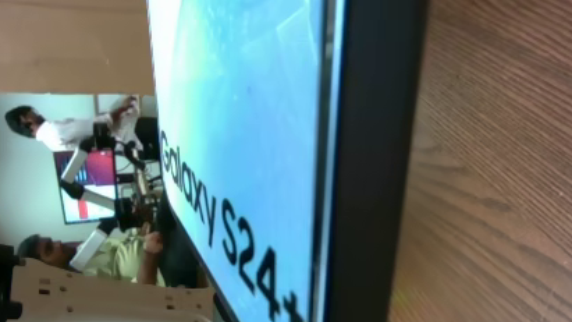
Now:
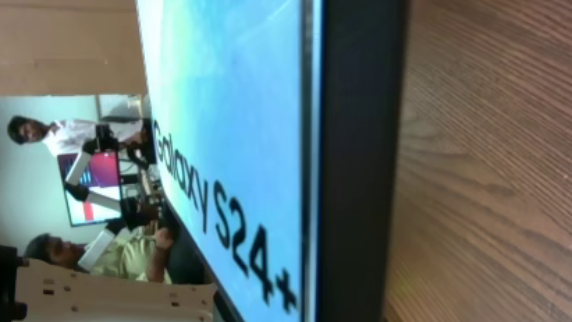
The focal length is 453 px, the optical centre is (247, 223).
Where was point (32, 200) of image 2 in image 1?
[27, 196]
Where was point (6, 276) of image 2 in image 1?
[2, 275]
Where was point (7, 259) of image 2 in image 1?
[3, 258]
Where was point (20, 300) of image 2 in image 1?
[15, 299]
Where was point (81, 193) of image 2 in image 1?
[76, 190]
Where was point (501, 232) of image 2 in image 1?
[496, 245]
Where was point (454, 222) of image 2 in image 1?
[450, 234]
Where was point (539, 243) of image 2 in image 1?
[533, 258]
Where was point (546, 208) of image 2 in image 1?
[541, 224]
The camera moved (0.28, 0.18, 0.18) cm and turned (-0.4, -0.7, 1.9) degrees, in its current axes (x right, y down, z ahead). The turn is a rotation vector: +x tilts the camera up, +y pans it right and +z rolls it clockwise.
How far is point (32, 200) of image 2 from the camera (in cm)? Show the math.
Same point in image 1: (27, 196)
Lens distortion: small
Without the rotation = (27, 196) rotated by (0.4, 0.7, -1.9) degrees = (33, 200)
Parallax in x = 33 - 32 = 1 px, too small to triangulate
Depth ≈ 363.1 cm
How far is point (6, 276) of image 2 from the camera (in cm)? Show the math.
Same point in image 1: (2, 275)
Lens distortion: small
Without the rotation = (2, 275) rotated by (0.4, 0.7, -1.9) degrees = (11, 279)
Parallax in x = 11 - 6 = 5 px, too small to triangulate
Depth ≈ 32.8 cm
